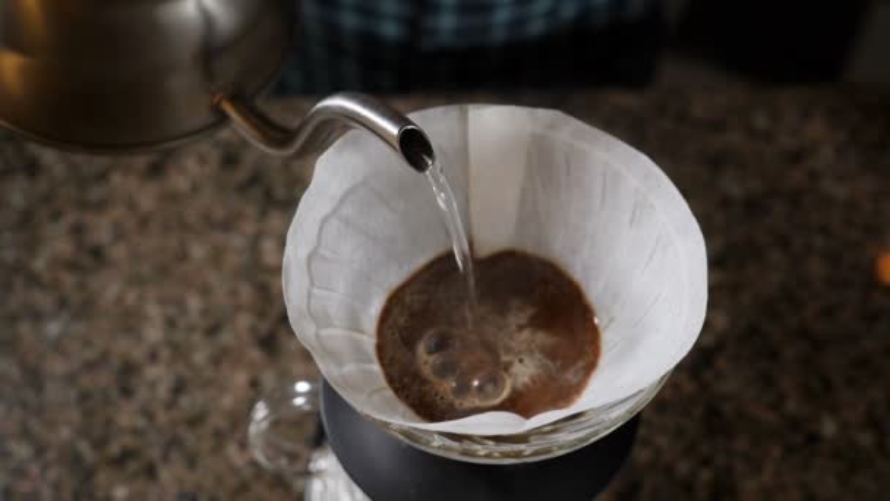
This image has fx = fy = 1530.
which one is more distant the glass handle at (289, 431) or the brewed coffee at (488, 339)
glass handle
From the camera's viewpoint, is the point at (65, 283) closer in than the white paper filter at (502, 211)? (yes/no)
No.
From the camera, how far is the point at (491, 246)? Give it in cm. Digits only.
48.2
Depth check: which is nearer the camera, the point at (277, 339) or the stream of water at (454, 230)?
stream of water at (454, 230)
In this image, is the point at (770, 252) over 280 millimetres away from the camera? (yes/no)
Yes.
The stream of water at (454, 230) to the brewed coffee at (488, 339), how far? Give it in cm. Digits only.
3.5
